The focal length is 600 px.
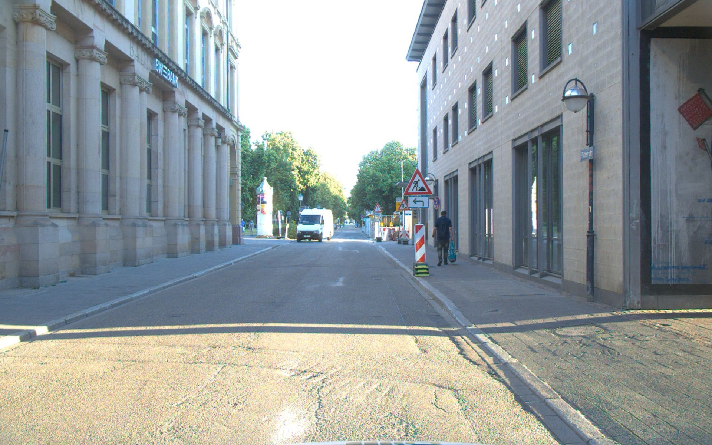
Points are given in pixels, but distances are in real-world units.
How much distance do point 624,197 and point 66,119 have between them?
13869mm

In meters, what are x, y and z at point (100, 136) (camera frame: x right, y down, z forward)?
(-7.26, -2.18, 16.62)

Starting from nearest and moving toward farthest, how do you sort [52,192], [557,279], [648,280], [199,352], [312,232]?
[199,352] → [648,280] → [557,279] → [52,192] → [312,232]

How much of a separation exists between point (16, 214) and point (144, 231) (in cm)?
670

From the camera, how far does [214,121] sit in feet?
100

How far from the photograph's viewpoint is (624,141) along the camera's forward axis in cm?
950

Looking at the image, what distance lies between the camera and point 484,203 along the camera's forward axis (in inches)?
775

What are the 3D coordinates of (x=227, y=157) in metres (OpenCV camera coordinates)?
(-7.53, -3.31, 33.53)

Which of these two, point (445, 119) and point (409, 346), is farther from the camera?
point (445, 119)

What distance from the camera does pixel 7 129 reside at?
1302 centimetres

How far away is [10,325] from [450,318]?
692 cm

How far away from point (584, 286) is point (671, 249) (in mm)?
2111

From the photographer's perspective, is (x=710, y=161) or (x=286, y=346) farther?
(x=710, y=161)

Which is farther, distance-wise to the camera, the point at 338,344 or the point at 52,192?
the point at 52,192

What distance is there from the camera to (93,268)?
636 inches

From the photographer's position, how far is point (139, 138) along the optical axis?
773 inches

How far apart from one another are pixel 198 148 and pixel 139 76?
26.2 feet

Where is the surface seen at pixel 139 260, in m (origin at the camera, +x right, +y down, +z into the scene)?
(-7.14, 1.27, 19.29)

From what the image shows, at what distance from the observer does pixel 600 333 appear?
7.81 meters

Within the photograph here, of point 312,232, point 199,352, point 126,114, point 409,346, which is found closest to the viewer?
point 199,352

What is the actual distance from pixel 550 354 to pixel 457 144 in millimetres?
17947

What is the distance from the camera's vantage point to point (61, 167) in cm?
1596

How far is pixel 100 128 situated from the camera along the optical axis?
16.6 metres
